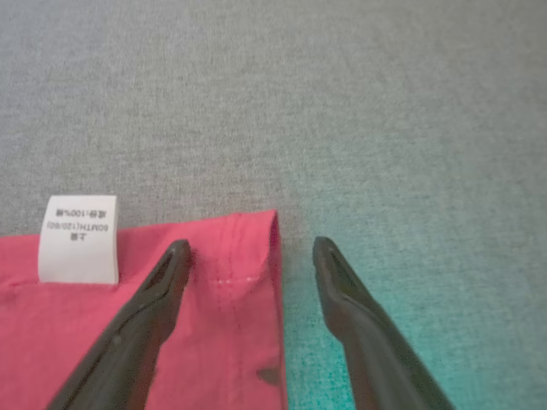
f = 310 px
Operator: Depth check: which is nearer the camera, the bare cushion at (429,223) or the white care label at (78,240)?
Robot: the white care label
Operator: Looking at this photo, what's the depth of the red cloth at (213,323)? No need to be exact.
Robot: approx. 10 cm
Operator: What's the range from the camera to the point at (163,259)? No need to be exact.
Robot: approx. 9 cm
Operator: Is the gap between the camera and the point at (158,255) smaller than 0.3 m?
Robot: yes
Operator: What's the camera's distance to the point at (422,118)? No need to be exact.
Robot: approx. 14 cm
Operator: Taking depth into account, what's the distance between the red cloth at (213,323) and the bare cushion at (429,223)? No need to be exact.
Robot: approx. 9 cm
